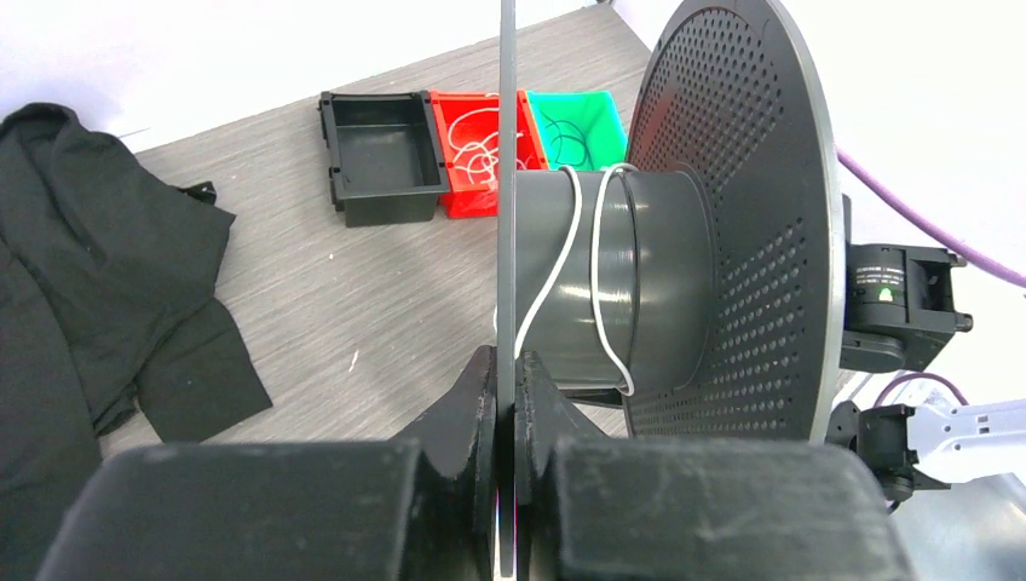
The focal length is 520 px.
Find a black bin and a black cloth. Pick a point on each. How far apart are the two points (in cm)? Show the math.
Black bin: pixel (381, 145), depth ≈ 66.1 cm
Black cloth: pixel (109, 279), depth ≈ 46.6 cm
Offset in the image plane ≈ 26.3 cm
Depth offset = 66.1 - 46.6 = 19.5 cm
Distance = √(offset in the image plane² + depth offset²) = √(26.3² + 19.5²) = 32.7 cm
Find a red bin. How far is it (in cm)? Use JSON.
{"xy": [478, 134], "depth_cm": 69.8}
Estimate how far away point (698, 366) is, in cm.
15.3
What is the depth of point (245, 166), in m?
0.601
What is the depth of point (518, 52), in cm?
79.5
